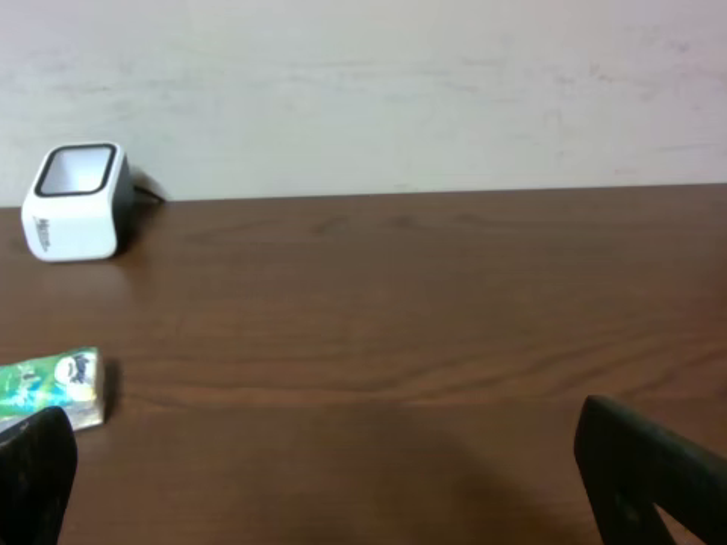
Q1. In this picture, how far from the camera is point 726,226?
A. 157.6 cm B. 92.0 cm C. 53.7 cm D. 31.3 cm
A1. C.

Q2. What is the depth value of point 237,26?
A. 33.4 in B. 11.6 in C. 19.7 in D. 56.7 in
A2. C.

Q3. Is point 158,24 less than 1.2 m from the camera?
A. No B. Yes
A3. B.

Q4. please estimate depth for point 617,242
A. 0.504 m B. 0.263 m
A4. A.

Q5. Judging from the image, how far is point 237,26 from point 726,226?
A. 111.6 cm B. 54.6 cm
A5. B.

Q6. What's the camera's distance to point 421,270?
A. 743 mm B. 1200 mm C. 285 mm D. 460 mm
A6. D.

